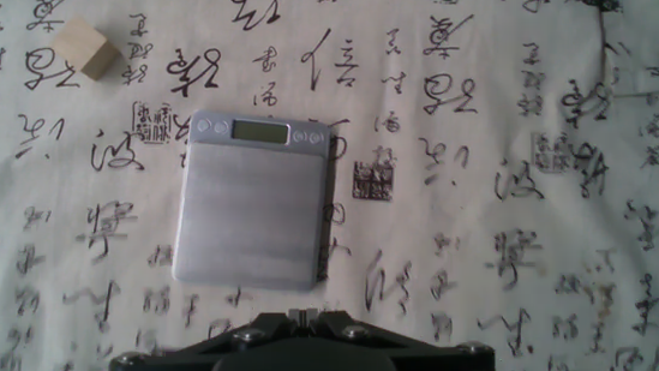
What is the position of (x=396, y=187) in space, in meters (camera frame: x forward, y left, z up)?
(0.389, -0.048, -0.002)

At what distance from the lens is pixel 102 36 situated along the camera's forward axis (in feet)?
1.19

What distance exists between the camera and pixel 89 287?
1.225 ft

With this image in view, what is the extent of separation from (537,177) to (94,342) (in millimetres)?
332

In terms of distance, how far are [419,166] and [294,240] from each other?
0.10 m

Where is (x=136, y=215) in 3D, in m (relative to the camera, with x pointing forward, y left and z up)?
(0.376, 0.135, -0.021)

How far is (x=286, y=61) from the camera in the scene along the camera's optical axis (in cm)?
38.8

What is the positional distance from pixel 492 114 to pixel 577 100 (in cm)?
6.4

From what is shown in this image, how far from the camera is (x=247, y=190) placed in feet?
1.23

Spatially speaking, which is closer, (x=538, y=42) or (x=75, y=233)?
(x=75, y=233)

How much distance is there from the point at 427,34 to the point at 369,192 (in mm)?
124

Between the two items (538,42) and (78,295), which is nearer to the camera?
(78,295)

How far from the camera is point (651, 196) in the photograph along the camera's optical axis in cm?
40.2

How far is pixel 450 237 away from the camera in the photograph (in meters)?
0.39

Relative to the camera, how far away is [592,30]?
1.315 ft

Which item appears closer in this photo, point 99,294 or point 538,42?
point 99,294

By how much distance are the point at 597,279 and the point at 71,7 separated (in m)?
0.42

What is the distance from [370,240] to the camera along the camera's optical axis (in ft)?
1.26

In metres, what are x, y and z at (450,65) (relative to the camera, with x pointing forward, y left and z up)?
(0.396, -0.088, 0.088)

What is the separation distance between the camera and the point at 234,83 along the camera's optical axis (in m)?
0.39

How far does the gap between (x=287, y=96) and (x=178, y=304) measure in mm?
164
